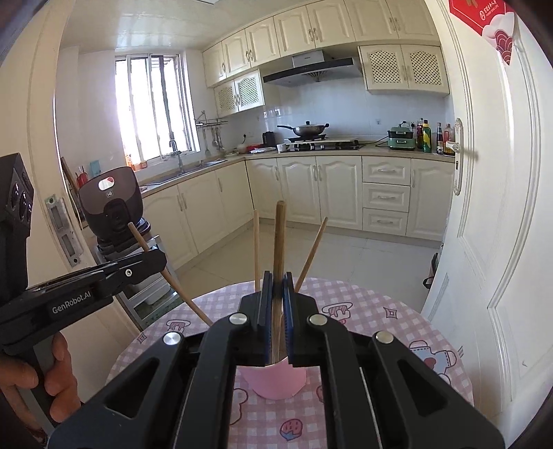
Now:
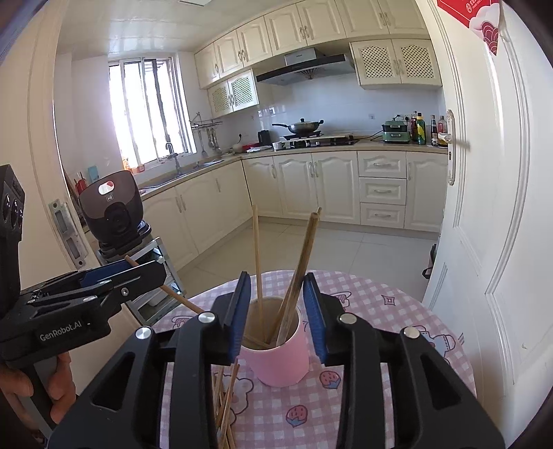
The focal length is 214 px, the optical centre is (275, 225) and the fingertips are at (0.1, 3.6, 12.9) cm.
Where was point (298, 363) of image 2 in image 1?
[295, 377]
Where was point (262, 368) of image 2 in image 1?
[257, 380]
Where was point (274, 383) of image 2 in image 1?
[269, 396]
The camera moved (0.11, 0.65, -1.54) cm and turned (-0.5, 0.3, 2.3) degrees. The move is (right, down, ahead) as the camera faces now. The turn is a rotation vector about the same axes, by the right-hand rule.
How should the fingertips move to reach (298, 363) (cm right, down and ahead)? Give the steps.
Same point in image 1: (295, 377)
Lens distortion: too large to triangulate
Estimated depth ≈ 20.9 cm
Right of the camera ≈ 2.6 cm
Down from the camera ≈ 16.0 cm
From the fingertips = (right, down, depth) - fingertips = (2.6, 16.0, 20.9) - (0.1, 3.6, 12.9) = (2.5, 12.4, 8.0) cm
Between the fingers? no
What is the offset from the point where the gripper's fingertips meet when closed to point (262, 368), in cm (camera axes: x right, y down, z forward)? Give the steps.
Same point in image 1: (257, 380)
Lens distortion: too large to triangulate
Estimated depth ≈ 19.7 cm
Right of the camera ≈ -1.5 cm
Down from the camera ≈ 15.7 cm
From the fingertips = (right, down, depth) - fingertips = (-1.5, 15.7, 19.7) - (0.1, 3.6, 12.9) = (-1.6, 12.1, 6.8) cm
Between the fingers? no
